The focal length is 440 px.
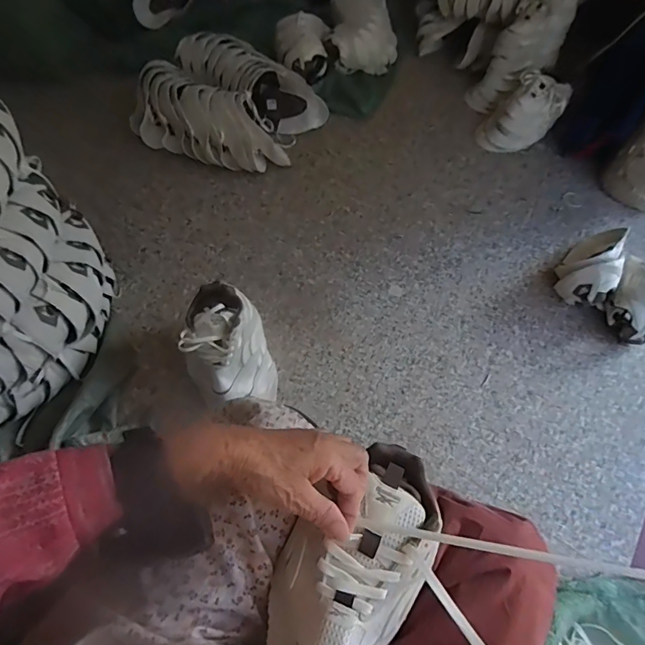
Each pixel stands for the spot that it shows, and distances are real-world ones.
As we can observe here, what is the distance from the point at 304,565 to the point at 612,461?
2.498 ft

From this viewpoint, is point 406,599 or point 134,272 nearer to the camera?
point 406,599

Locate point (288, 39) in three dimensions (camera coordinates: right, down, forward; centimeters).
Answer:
(-10.3, -85.6, 132.0)

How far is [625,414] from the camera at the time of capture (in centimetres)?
91.0

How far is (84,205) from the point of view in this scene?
3.572ft

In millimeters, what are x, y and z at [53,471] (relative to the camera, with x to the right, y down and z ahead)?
(-175, 97, 283)

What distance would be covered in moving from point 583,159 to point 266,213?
926 mm

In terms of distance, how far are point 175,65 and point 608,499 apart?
58.17 inches

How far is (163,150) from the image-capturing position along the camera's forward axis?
1195 mm

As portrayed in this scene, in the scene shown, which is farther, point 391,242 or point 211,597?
point 391,242

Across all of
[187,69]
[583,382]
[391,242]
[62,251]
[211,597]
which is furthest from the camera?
[187,69]

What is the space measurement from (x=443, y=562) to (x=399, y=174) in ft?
3.401

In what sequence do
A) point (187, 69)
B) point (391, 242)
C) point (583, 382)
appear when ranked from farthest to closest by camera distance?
point (187, 69), point (391, 242), point (583, 382)

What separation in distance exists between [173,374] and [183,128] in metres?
0.668

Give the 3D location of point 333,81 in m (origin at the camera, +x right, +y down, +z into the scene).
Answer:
(0.035, -0.753, 1.360)

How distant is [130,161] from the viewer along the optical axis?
1177 mm

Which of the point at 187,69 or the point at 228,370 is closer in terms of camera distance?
the point at 228,370

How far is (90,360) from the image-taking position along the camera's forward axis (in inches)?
34.75

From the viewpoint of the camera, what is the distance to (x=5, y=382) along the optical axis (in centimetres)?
74.1

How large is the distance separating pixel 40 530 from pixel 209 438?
0.375 feet

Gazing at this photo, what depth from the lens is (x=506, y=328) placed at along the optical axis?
3.261 feet

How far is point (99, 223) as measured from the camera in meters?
1.077

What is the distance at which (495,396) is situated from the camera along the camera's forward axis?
3.001ft
